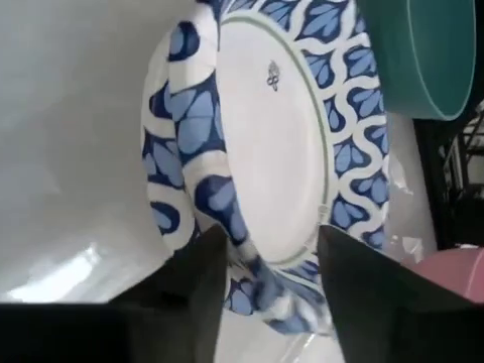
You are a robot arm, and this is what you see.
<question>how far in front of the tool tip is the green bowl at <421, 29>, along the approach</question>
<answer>approximately 246 mm</answer>
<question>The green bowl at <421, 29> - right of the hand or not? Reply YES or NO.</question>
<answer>YES</answer>
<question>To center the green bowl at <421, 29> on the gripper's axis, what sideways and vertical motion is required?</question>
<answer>right 164 mm; up 85 mm</answer>
